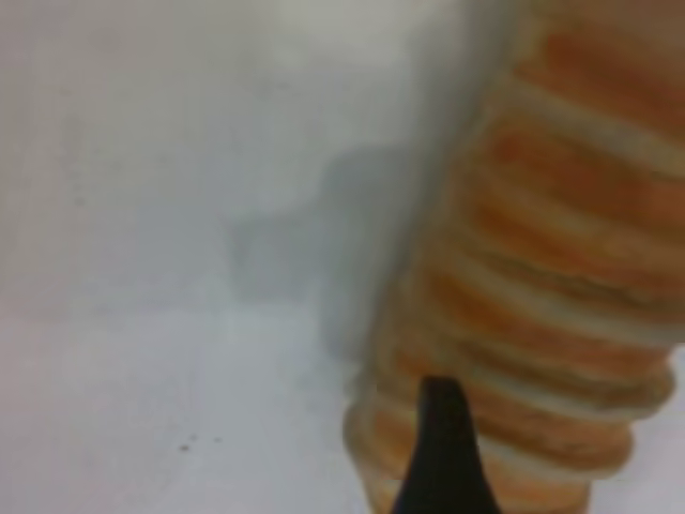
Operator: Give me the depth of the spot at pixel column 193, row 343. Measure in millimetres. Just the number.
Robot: 169
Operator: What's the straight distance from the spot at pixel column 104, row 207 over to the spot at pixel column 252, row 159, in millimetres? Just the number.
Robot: 36
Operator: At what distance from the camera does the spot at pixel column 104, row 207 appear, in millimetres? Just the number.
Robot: 150
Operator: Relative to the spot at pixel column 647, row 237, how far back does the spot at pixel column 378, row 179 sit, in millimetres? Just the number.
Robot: 32
